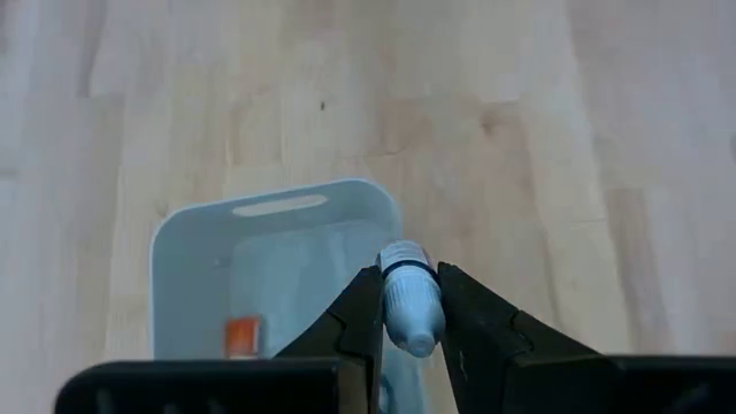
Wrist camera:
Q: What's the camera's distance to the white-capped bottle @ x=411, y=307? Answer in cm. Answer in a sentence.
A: From the viewpoint of this photo, the white-capped bottle @ x=411, y=307 is 8.3 cm away.
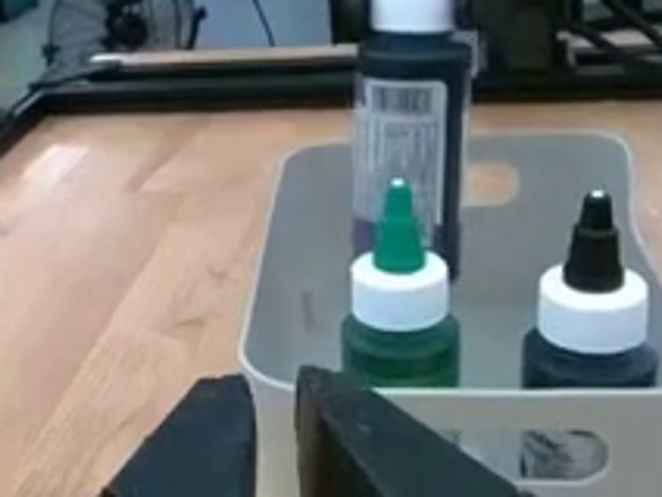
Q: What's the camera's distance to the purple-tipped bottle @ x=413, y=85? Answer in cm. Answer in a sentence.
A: From the viewpoint of this photo, the purple-tipped bottle @ x=413, y=85 is 30.4 cm away.
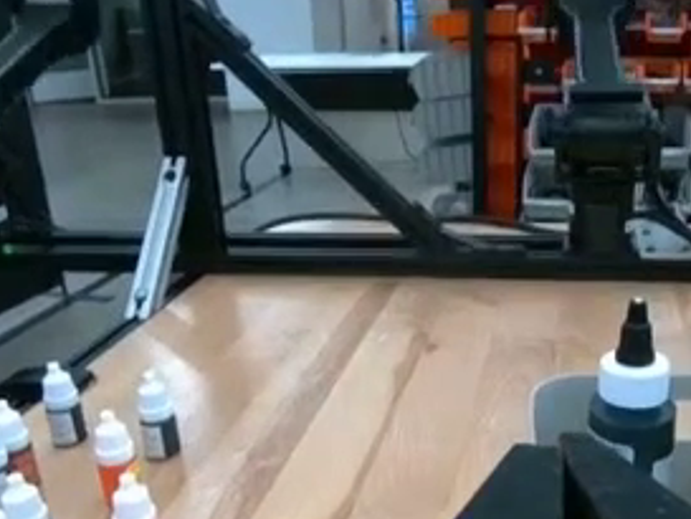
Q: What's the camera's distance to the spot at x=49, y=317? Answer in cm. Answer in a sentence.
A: From the viewpoint of this photo, the spot at x=49, y=317 is 316.1 cm away.
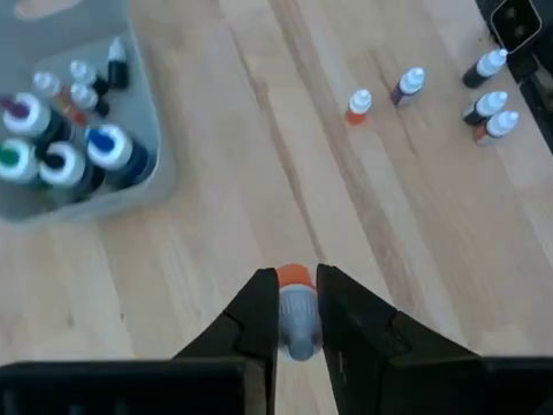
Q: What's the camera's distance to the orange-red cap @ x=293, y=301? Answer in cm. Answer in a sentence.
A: From the viewpoint of this photo, the orange-red cap @ x=293, y=301 is 9.9 cm away.
